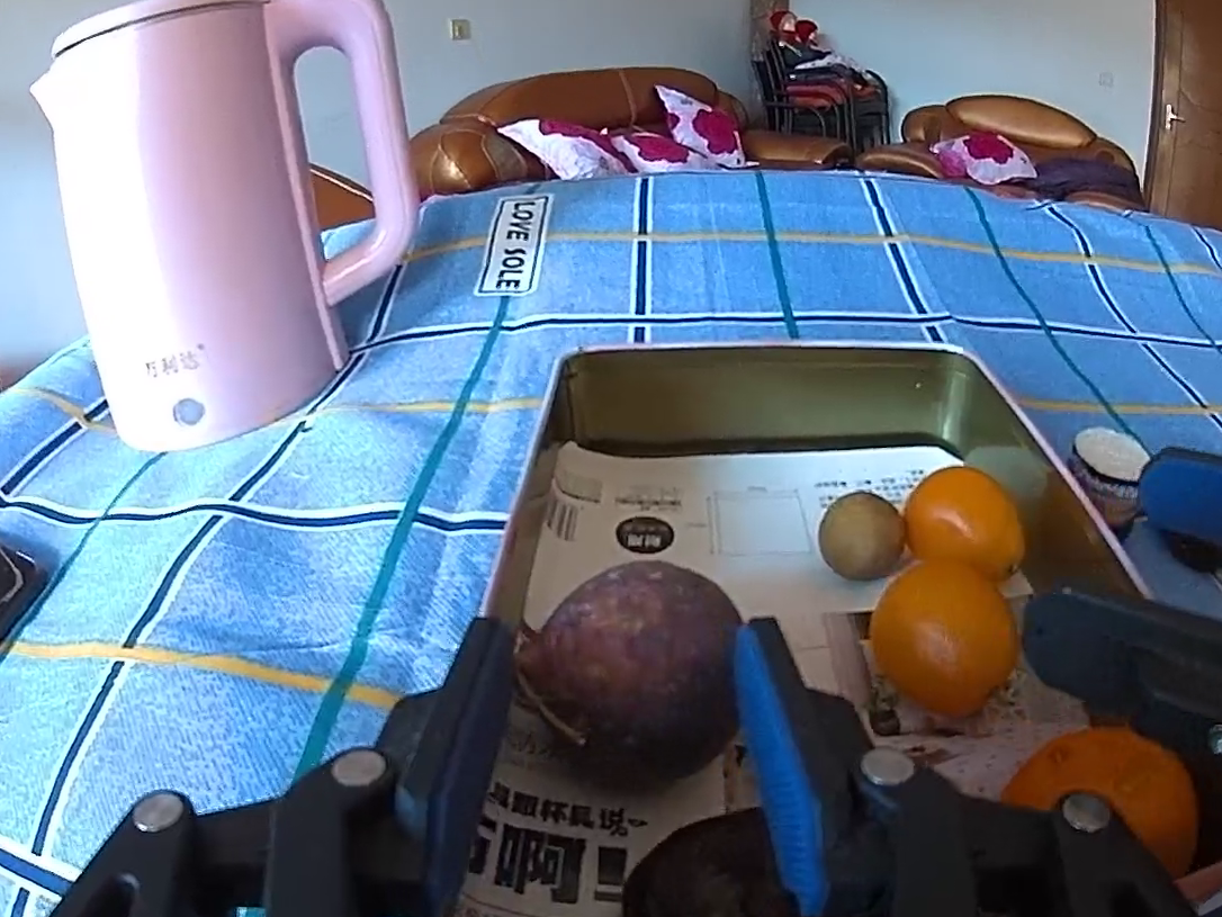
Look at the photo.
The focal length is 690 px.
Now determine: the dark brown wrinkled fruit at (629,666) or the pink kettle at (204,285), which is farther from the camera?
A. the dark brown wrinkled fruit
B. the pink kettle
B

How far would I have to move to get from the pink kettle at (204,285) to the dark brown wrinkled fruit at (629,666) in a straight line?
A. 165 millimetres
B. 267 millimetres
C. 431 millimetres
B

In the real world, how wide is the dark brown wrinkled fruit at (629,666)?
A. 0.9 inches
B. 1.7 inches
B

